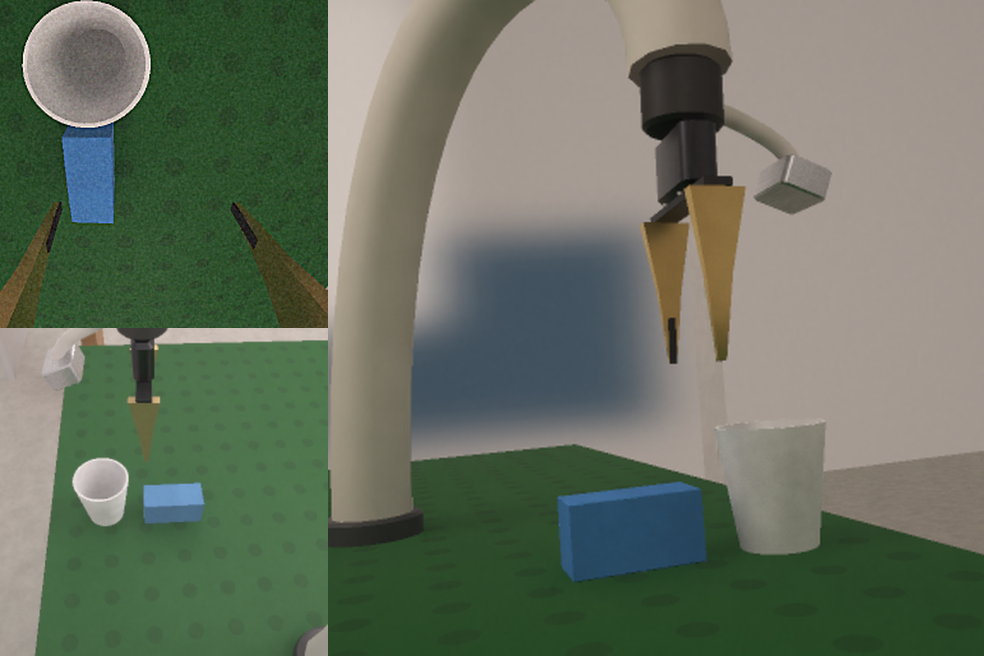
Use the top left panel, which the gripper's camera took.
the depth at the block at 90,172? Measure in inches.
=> Around 8.7in
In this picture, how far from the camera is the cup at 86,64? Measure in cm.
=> Around 21.8cm
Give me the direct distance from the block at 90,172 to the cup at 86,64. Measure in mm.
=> Around 101mm
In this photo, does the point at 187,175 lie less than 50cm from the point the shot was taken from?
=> Yes
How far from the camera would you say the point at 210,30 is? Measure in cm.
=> Around 22.4cm
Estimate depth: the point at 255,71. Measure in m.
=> Around 0.250m
